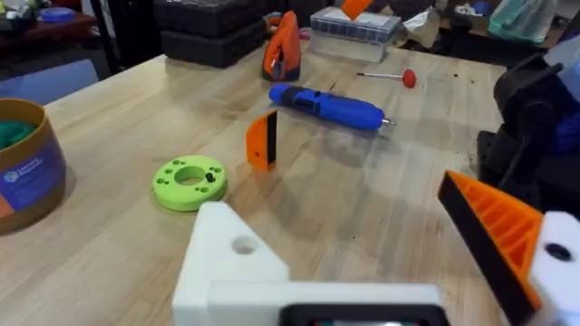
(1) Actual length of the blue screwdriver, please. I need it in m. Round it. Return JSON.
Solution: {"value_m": 0.23}
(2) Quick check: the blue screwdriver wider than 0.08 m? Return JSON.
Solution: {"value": false}
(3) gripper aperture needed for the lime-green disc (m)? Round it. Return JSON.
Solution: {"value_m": 0.09}
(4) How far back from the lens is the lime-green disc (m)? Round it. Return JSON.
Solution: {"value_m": 0.43}
